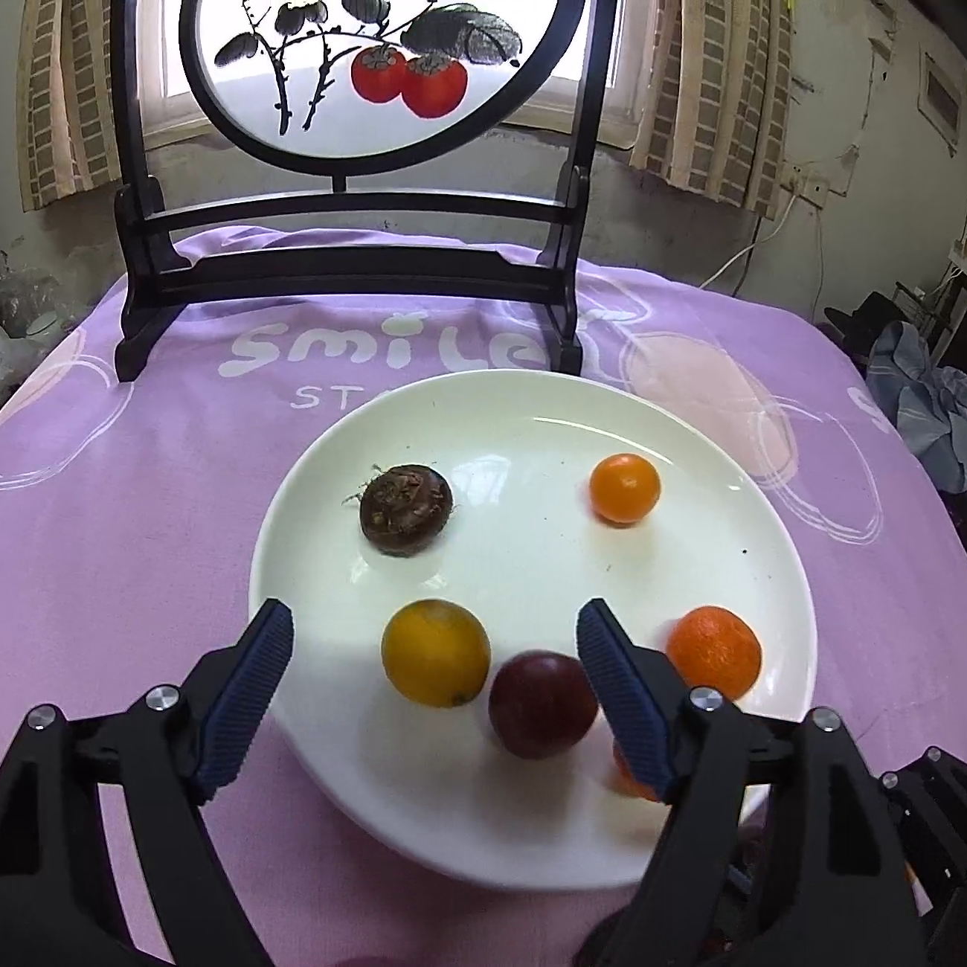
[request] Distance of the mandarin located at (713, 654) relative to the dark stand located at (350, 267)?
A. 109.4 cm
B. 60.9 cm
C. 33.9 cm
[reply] C.
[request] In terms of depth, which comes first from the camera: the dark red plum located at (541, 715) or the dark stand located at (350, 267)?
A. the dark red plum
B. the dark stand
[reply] A.
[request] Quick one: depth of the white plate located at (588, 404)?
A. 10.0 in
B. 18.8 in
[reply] A.
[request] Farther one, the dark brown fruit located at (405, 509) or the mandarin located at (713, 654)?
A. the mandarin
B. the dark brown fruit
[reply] B.
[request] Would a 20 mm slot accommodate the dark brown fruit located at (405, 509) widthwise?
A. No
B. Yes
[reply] A.
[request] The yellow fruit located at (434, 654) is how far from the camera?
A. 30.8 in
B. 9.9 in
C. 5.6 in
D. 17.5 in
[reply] C.
